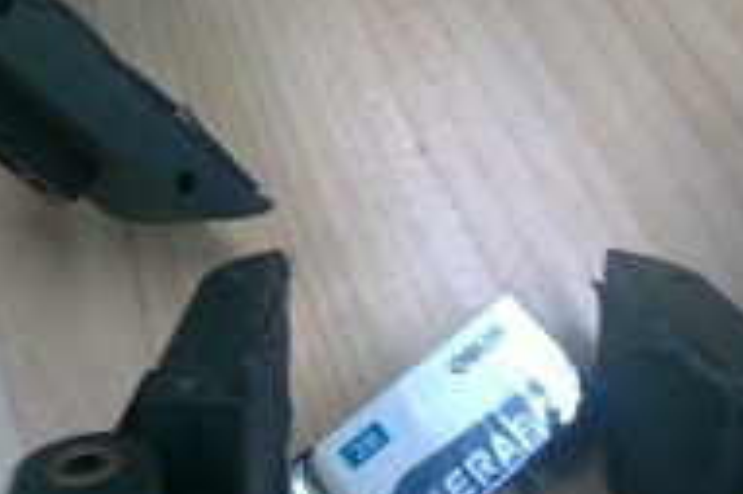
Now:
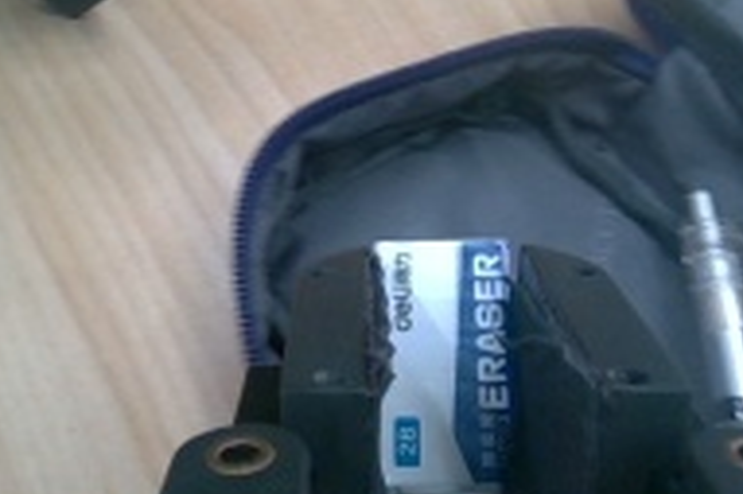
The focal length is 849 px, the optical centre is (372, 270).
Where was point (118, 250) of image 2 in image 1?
[569, 191]
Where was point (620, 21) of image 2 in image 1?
out of view
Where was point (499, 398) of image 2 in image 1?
moved
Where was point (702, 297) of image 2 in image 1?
out of view
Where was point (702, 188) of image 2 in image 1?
out of view
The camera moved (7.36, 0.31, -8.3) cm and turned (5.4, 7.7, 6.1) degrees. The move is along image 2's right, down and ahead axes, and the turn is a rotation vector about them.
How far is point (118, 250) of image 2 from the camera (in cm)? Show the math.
Match in image 1: (569, 191)
Lens distortion: small
With the camera's turn undone = (569, 191) rotated by (-5.4, -7.7, -6.1) degrees = (446, 258)
Disparity in x = 446 - 118 = 328 px
Pixels from centre = 446 - 372 = 74 px
Depth = (focal length * move right - pixels from centre * move ahead) / disparity = (849 * 7.36 - 74 * (-8.3)) / 328 = (6248.64 - (-614.2)) / 328 = 6862.84 / 328 = 20.9 cm
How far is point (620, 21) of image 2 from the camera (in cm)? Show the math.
Match in image 1: out of view, so can't triangulate
Depth ~ 25.7 cm
